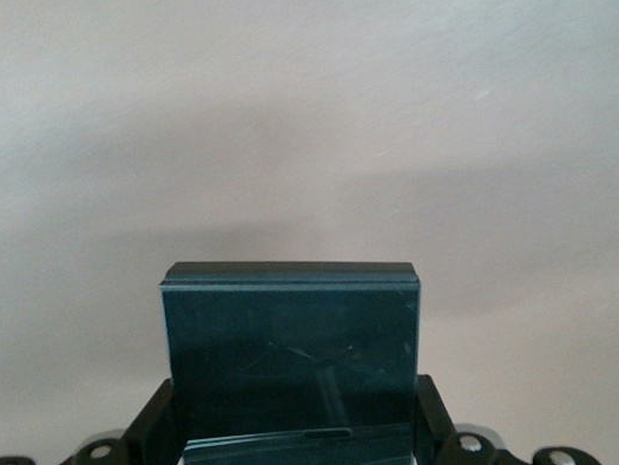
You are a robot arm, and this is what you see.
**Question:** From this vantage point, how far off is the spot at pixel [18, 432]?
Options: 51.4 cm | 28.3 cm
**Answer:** 28.3 cm

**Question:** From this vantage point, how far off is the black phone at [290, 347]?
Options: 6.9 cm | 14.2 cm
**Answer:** 14.2 cm

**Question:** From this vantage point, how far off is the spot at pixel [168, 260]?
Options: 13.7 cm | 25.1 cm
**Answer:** 25.1 cm

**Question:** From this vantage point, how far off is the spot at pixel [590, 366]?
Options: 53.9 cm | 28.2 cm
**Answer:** 28.2 cm

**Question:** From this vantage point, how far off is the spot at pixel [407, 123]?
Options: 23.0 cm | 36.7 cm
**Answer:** 23.0 cm

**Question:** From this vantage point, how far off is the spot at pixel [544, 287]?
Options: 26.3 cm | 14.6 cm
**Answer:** 26.3 cm

